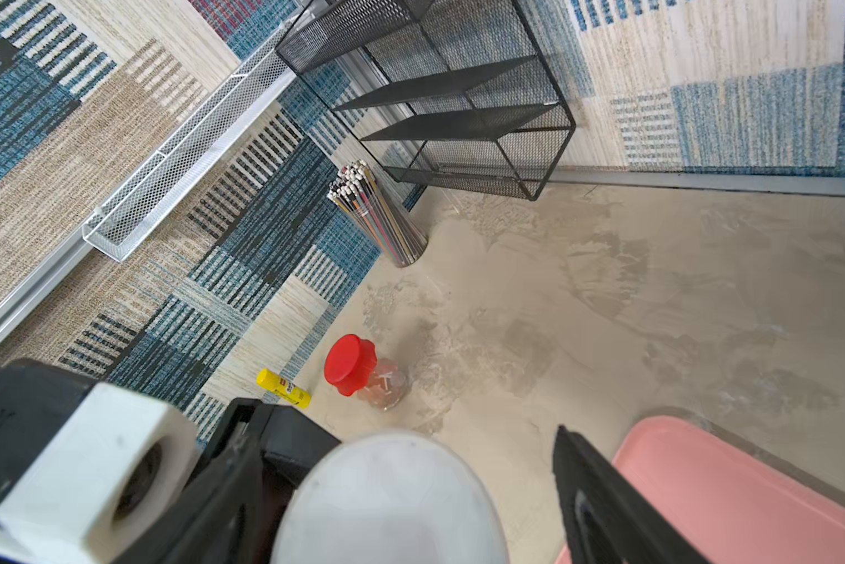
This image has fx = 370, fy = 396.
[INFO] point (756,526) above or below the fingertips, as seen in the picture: below
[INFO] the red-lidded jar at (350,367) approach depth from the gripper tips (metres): 0.296
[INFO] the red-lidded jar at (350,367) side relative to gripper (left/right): left
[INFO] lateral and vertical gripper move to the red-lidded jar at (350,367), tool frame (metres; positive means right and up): [-0.078, -0.251]
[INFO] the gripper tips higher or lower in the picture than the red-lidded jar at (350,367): lower
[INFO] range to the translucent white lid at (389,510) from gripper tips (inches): 0.5
